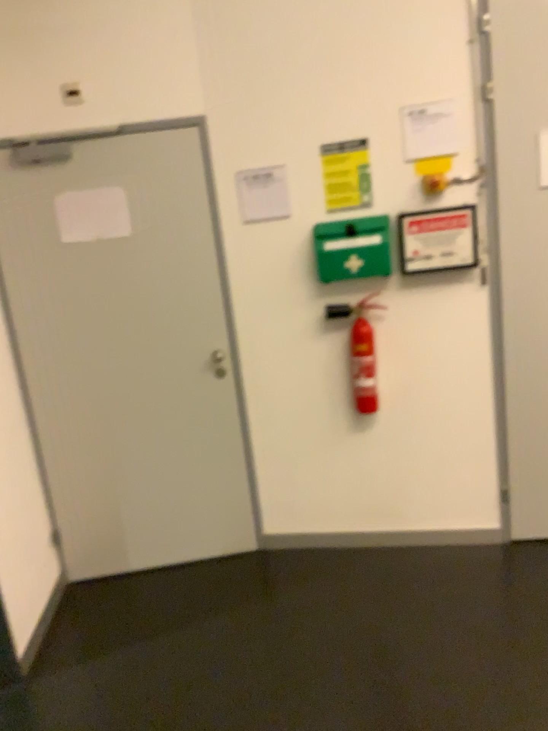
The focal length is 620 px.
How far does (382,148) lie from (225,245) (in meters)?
0.78

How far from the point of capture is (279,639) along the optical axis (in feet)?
7.89

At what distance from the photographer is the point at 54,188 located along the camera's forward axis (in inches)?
103

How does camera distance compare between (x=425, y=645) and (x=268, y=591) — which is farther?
(x=268, y=591)

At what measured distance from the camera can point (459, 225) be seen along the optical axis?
2.56 m

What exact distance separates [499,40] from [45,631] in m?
3.04

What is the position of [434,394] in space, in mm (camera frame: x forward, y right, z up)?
(2781, 722, -164)

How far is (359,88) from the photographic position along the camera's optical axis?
253 cm

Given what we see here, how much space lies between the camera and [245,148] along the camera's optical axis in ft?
8.67

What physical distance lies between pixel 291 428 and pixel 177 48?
172 cm

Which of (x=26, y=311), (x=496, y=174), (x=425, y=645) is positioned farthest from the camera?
(x=26, y=311)

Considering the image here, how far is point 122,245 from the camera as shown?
106 inches

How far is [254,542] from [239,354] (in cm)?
96

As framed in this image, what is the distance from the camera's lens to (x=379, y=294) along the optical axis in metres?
2.71

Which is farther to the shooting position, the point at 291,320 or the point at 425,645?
the point at 291,320

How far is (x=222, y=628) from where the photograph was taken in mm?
2520

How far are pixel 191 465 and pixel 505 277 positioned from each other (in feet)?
5.39

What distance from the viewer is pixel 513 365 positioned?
2.68 meters

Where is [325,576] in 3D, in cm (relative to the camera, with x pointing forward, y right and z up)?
(279, 24, -99)

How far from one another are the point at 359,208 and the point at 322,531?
1.54 m

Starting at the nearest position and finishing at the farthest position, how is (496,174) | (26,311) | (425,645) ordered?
(425,645)
(496,174)
(26,311)

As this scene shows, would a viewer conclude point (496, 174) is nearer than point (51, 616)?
Yes

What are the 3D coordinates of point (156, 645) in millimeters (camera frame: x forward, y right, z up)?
(2465, -460, -1143)
